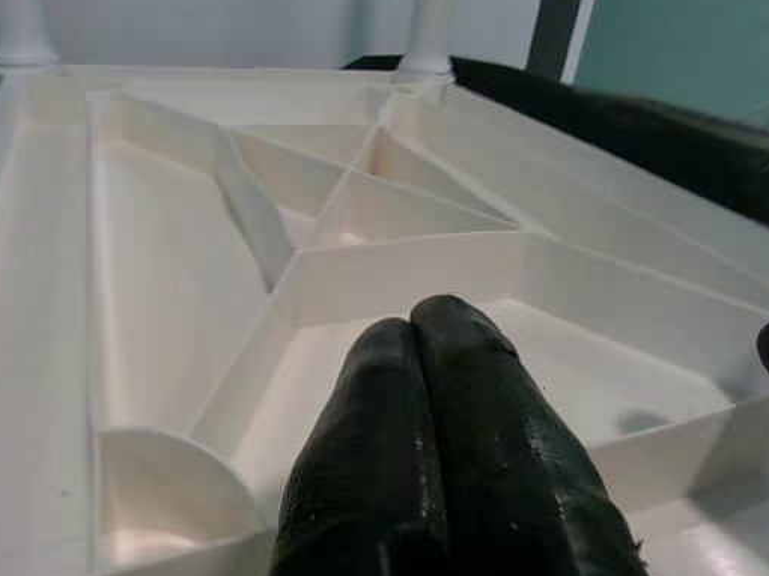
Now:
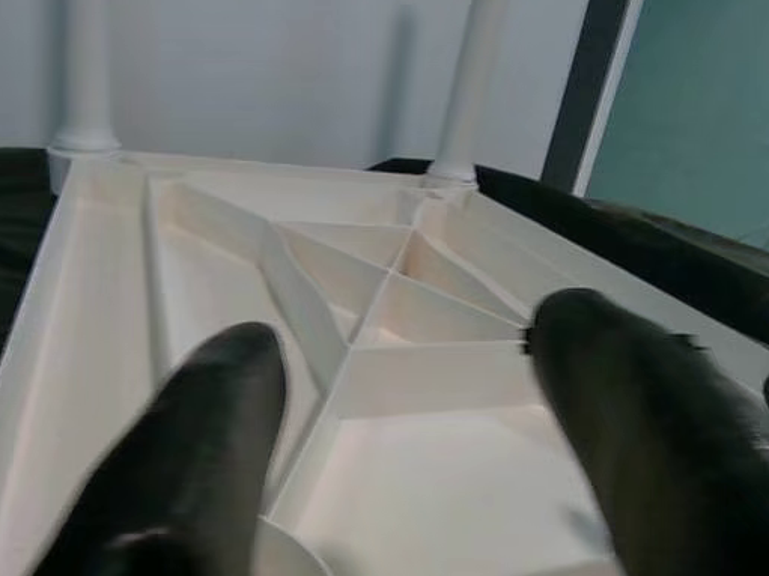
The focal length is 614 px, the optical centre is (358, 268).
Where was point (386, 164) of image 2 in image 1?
[357, 62]
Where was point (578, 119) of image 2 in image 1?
[562, 2]
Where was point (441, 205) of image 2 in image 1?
[412, 100]
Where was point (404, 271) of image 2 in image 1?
[371, 170]
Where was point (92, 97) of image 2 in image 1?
[19, 3]
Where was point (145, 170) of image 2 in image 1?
[86, 82]
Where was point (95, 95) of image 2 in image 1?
[22, 2]
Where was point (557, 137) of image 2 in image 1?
[541, 24]
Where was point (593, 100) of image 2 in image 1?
out of view
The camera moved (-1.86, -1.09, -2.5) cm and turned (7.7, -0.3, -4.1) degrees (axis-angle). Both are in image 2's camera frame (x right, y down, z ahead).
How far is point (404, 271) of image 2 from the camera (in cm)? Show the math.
Match in image 1: (371, 170)
Lens distortion: small
With the camera's turn undone = (371, 170) rotated by (-7.7, 0.3, 4.1) degrees = (378, 255)
Parallax in x = 378 - 404 = -26 px
Pixels from centre = 378 - 358 = 20 px
Depth = (focal length * move right - pixels from centre * move ahead) / parallax = (614 * (-1.86) - 20 * (-2.5)) / (-26) = (-1142.04 - (-50)) / (-26) = -1092.04 / (-26) = 42.0 cm
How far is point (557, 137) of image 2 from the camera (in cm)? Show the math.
Match in image 1: (541, 24)
Lens distortion: small
With the camera's turn undone = (541, 24) rotated by (-7.7, 0.3, 4.1) degrees = (550, 128)
Parallax in y = 128 - 137 = -9 px, too small to triangulate
Depth by eye ~ 92.3 cm
